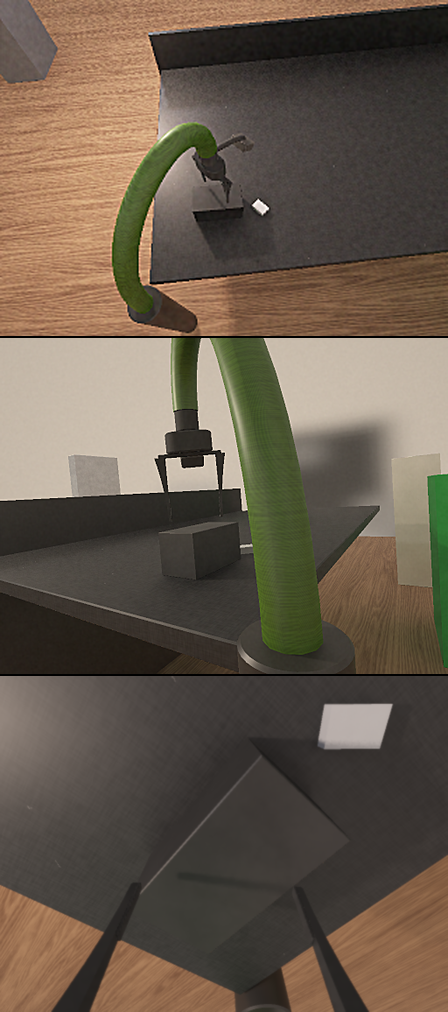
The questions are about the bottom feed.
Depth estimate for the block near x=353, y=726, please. approx. 7.2 inches
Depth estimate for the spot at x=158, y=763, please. approx. 8.2 inches
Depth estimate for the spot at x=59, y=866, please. approx. 10.2 inches
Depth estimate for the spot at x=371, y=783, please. approx. 8.6 inches
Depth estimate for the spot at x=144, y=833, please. approx. 9.5 inches
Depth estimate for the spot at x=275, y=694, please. approx. 7.3 inches
